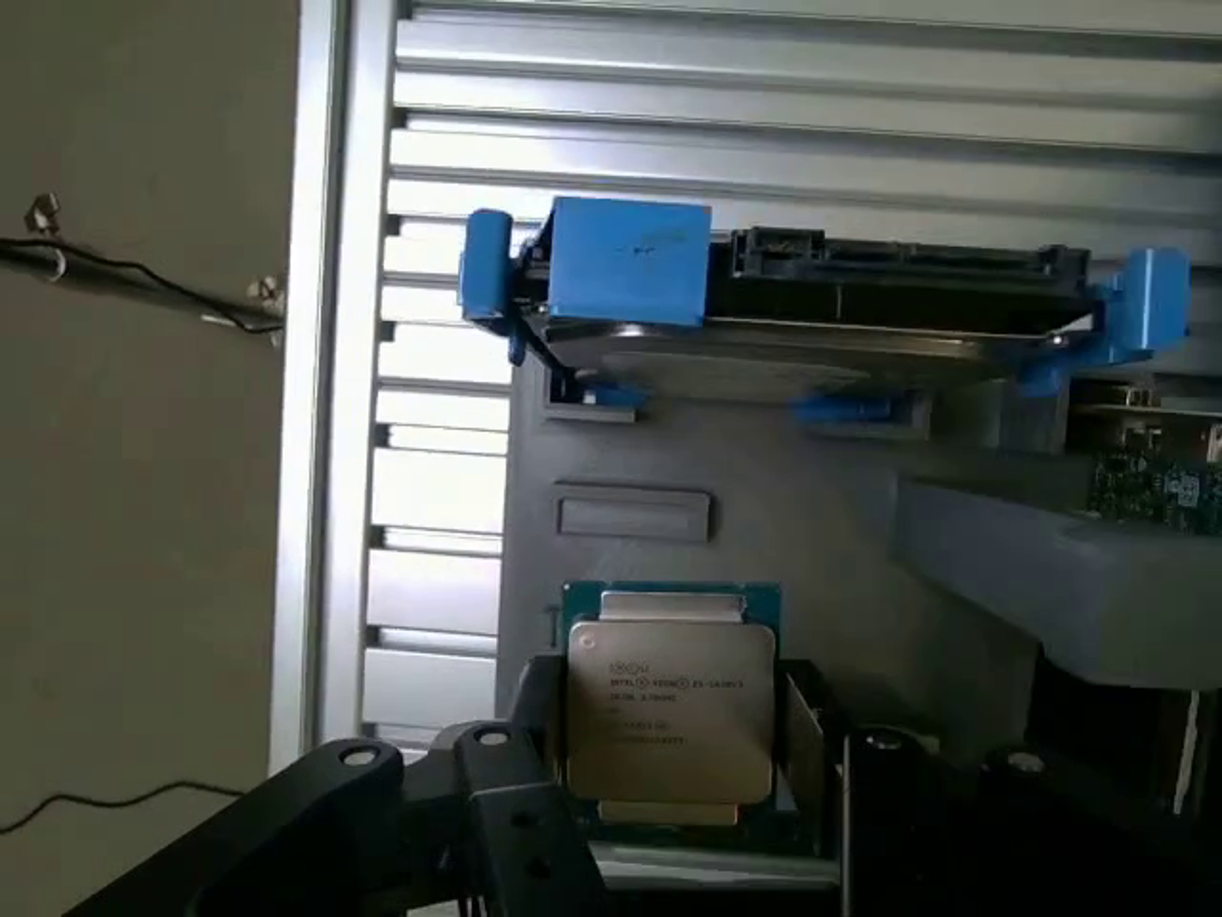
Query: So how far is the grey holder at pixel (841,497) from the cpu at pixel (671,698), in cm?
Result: 15.5
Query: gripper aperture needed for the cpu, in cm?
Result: 3.8
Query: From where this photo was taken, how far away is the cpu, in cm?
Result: 13.7
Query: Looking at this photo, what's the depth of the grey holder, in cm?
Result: 27.1
